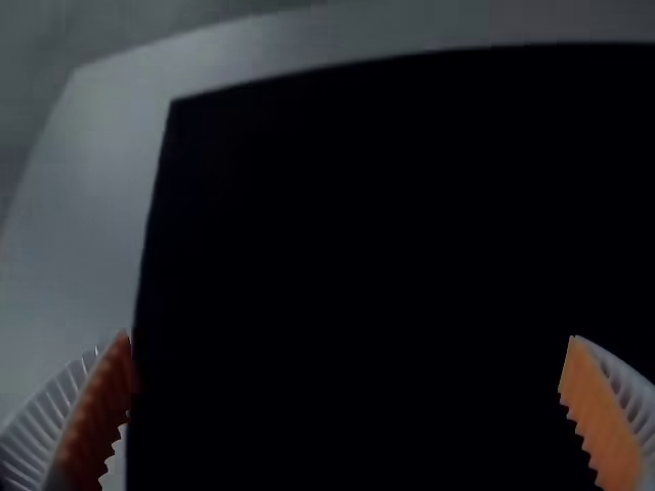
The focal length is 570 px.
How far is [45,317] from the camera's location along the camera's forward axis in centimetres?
53.5

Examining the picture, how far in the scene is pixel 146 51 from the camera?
90.8 cm

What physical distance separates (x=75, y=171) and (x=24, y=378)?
330mm

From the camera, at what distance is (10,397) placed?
1.531ft

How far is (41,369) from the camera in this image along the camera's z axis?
0.489 metres

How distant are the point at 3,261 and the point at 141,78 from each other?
397mm

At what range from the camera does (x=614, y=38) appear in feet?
2.493

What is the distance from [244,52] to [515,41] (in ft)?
1.391

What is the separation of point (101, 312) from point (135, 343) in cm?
8.0

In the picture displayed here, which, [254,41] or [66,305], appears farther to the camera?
[254,41]

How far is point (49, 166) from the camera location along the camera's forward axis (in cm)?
72.1

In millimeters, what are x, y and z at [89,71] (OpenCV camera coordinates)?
(-499, -350, 907)

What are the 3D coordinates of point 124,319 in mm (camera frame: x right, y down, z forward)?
(-228, 64, 519)

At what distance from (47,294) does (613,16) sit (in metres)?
0.979

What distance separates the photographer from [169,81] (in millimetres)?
813

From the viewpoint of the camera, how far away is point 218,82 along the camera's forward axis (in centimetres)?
78.3

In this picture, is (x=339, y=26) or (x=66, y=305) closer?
(x=66, y=305)

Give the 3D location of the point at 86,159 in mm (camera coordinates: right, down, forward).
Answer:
(-380, -138, 712)

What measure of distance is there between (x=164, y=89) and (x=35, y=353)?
1.536 feet

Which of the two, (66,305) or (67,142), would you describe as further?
(67,142)

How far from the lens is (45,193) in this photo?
0.679 meters
